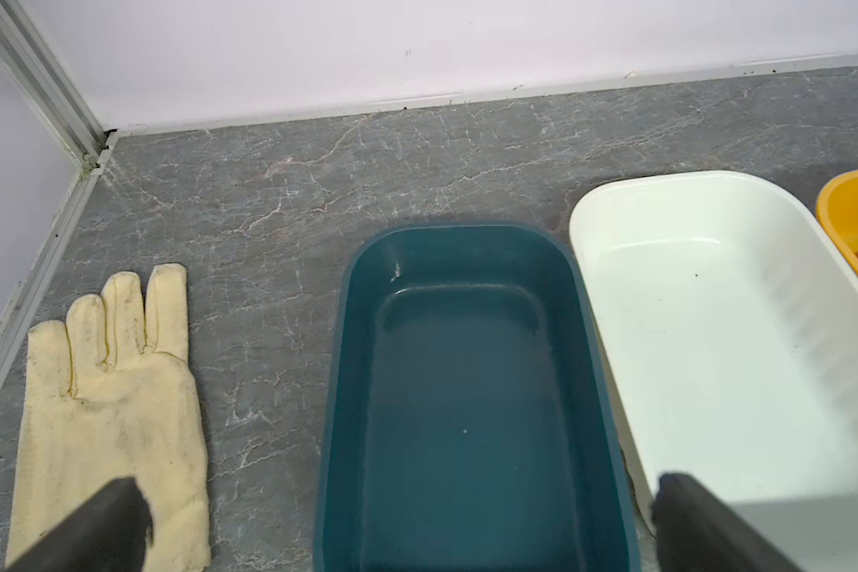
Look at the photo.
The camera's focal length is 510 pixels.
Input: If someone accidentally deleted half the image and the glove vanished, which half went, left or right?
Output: left
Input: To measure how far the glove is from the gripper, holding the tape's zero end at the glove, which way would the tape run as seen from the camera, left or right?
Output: right
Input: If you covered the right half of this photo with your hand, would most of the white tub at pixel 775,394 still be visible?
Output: no
